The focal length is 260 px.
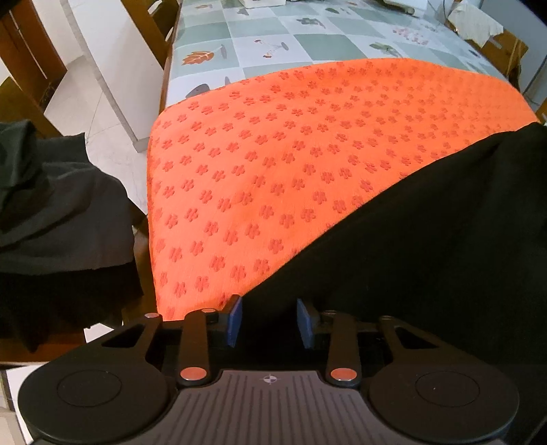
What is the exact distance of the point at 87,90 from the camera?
1.58 metres

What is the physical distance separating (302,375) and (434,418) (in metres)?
0.04

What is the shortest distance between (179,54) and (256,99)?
0.22 metres

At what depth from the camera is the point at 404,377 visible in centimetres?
5.5

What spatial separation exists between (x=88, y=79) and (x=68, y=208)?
8.292 ft

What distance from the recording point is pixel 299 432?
0.134 feet

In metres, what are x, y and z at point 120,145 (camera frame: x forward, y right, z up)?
(1.256, -0.882, 0.541)

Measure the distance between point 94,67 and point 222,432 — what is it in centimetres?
120.6

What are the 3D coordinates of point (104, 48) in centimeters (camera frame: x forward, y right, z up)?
(61.7, -63.2, 72.4)

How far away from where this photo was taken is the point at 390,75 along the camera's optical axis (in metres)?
0.26

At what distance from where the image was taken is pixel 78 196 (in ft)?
0.92

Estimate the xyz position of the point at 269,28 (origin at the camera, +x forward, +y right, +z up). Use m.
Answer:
(0.361, -0.001, 0.390)

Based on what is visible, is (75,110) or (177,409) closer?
(177,409)

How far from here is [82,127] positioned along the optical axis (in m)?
1.38

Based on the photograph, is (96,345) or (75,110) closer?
(96,345)

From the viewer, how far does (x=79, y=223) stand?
285mm

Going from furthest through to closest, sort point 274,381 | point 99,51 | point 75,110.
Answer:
point 75,110 > point 99,51 > point 274,381

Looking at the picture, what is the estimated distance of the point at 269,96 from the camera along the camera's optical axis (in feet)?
0.81

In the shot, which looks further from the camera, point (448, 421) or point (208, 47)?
point (208, 47)

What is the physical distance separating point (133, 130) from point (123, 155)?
8.59 inches

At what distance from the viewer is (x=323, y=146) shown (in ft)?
0.69

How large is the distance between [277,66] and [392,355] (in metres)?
0.36

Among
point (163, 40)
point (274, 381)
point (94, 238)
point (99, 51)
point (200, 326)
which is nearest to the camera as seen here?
point (274, 381)
